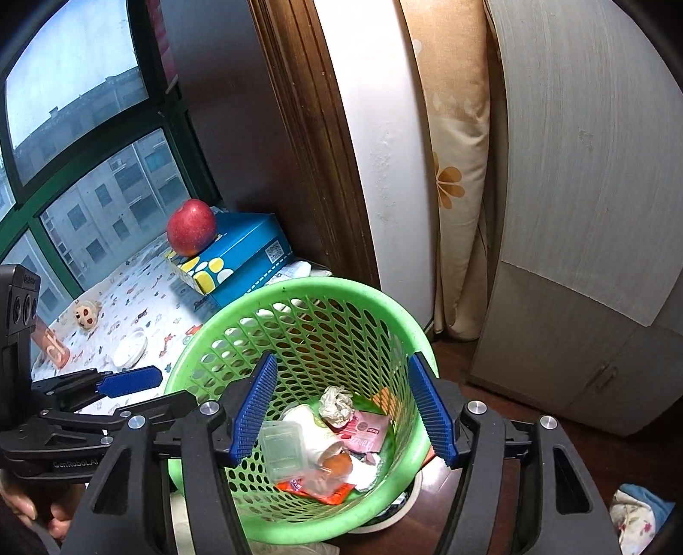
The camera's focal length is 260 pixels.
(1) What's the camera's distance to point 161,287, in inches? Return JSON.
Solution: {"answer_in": 20.8}
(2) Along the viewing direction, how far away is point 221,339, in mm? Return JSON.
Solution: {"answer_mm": 288}
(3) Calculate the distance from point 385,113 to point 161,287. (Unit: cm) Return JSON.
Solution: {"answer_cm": 61.0}
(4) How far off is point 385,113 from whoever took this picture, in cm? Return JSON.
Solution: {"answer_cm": 39.7}
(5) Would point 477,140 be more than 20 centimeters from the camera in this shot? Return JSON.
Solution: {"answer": true}
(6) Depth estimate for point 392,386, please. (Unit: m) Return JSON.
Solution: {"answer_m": 0.302}
